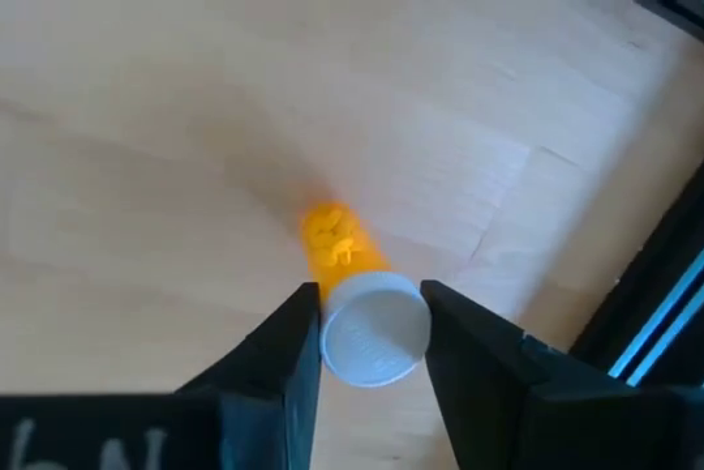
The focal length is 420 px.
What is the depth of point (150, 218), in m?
0.131
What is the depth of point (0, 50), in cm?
10.8
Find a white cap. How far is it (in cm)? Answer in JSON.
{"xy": [376, 311], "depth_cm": 8.6}
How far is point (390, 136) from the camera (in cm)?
13.3
